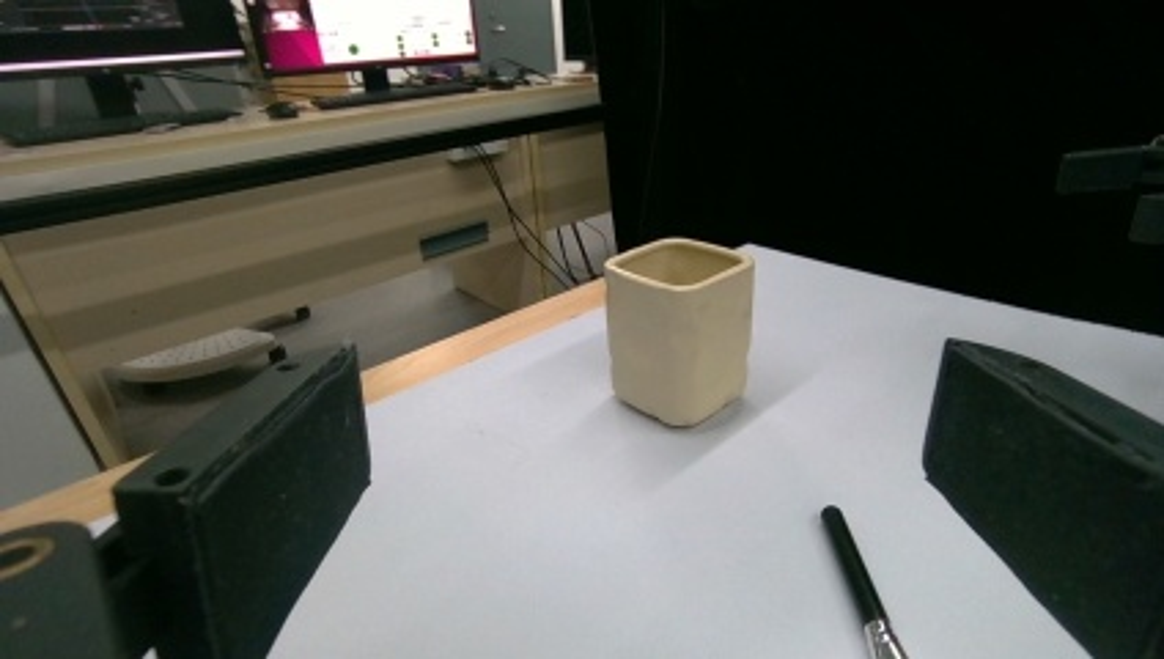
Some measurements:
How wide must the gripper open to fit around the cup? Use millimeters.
97 millimetres
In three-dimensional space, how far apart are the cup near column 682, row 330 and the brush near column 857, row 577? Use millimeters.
163 millimetres
